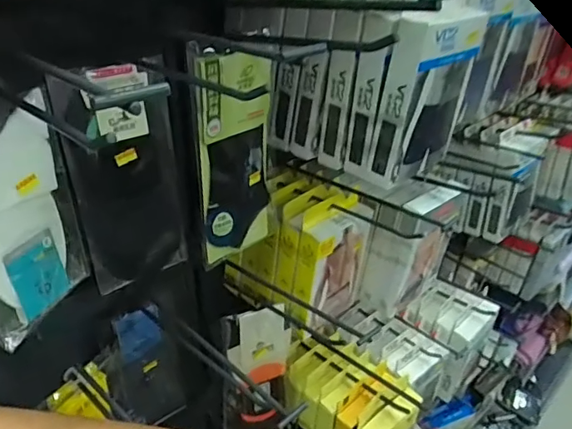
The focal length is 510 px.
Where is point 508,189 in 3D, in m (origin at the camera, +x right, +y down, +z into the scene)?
(0.378, -0.043, 0.871)

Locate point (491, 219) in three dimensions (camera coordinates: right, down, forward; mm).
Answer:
(383, 10, 954)

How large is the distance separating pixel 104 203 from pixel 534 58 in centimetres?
67.0

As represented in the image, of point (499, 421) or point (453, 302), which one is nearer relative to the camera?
point (453, 302)

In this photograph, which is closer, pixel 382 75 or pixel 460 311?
pixel 382 75

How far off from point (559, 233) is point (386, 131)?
830mm

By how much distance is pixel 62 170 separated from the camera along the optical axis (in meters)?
0.46

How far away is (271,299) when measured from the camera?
2.618 ft

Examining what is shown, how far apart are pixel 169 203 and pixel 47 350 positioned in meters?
0.25

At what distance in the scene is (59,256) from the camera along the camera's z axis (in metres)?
0.49

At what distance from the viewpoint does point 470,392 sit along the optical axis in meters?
1.18

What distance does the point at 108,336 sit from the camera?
68.0cm

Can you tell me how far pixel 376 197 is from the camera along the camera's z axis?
737 mm

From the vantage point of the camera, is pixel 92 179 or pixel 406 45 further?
pixel 92 179

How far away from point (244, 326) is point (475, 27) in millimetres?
450

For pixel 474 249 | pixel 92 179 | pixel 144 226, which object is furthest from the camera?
pixel 474 249

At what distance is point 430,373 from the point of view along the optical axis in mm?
946

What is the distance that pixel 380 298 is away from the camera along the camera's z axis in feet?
2.76

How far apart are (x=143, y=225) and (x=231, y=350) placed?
222 millimetres

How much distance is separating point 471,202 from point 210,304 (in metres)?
0.52

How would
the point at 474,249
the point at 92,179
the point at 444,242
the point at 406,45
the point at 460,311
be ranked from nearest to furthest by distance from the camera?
the point at 406,45, the point at 92,179, the point at 444,242, the point at 460,311, the point at 474,249

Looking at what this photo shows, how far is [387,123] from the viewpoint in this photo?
1.734ft

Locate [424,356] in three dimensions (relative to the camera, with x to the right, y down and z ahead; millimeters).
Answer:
(250, 257, 926)
